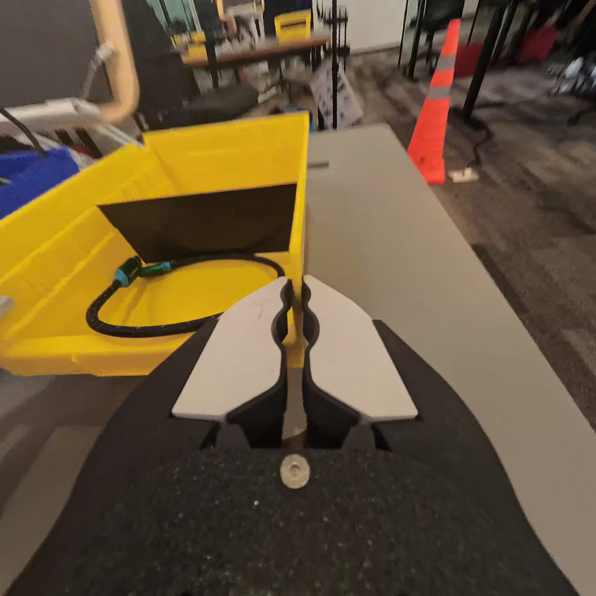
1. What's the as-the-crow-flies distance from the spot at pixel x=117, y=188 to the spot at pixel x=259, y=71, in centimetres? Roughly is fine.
544 centimetres.
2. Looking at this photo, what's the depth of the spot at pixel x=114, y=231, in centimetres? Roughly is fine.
25 centimetres.
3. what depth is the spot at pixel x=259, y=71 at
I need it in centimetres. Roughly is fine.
422 centimetres.
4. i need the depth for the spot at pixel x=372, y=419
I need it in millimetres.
62 millimetres.
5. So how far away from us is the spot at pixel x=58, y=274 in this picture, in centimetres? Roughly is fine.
20 centimetres.
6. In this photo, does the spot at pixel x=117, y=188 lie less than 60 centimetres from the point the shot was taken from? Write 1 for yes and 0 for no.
1
